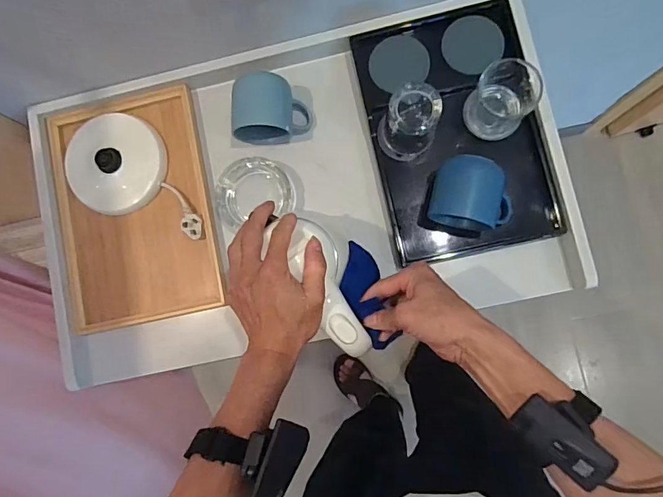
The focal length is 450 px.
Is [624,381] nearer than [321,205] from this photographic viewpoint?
No

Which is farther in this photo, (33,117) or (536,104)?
(33,117)

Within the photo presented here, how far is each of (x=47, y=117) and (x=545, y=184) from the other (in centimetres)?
74.9

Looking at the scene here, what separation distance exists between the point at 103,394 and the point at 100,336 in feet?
0.899

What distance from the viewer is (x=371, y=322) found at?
1.548 feet

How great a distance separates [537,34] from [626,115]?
0.382 metres

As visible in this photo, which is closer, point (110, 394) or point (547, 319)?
point (110, 394)

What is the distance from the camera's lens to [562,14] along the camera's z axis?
1.234 metres

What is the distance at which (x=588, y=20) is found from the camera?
119.1cm

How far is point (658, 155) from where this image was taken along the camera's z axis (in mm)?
1493

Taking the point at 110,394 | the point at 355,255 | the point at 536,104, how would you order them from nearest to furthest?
the point at 355,255 → the point at 536,104 → the point at 110,394

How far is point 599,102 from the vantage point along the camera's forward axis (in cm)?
133.3

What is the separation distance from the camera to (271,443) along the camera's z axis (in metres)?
0.375

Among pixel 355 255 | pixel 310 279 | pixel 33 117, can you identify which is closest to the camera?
pixel 310 279

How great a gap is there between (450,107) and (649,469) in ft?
1.582

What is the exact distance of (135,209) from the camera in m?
0.686

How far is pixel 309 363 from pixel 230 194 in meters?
0.884

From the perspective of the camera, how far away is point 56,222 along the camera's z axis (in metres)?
0.662

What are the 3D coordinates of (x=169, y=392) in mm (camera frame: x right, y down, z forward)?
(-366, 324, 1001)

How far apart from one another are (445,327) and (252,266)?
19.6 centimetres

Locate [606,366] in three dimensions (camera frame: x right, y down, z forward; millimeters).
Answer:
(886, 382, 1464)

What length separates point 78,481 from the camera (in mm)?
843

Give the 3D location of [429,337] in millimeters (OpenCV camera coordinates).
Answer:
(91, 82, 417)
